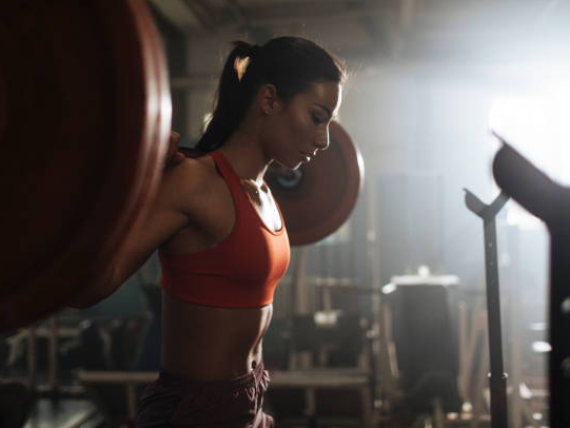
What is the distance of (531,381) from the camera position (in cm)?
520

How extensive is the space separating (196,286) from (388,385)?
10.1 feet

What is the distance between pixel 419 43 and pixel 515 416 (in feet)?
13.2

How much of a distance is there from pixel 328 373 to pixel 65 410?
6.78ft

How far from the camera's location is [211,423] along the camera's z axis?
997 millimetres

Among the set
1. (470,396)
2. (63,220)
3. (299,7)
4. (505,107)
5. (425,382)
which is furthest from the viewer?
(299,7)

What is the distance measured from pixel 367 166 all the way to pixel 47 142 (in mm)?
5880

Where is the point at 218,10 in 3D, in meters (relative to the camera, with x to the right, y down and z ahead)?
(-0.62, -1.90, 5.80)

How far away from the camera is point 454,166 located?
20.6ft

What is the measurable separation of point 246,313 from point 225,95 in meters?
0.41

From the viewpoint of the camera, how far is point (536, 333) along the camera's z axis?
5507 mm

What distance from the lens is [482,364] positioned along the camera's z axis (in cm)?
373

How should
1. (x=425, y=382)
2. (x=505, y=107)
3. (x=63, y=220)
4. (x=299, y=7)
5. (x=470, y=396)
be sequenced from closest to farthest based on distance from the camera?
(x=63, y=220)
(x=505, y=107)
(x=425, y=382)
(x=470, y=396)
(x=299, y=7)

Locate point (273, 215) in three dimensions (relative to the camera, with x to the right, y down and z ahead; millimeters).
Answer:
(-21, 3, 1148)

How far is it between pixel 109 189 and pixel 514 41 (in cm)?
631

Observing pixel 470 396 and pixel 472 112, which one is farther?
pixel 472 112

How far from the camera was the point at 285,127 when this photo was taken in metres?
1.10

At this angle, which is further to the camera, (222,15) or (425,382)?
(222,15)

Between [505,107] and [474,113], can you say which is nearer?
[505,107]

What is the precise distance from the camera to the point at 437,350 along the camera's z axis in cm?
340

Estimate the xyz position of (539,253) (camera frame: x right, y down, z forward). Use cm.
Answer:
(255, 39, 619)

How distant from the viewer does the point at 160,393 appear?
1.02m

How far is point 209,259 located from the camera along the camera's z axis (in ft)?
3.19
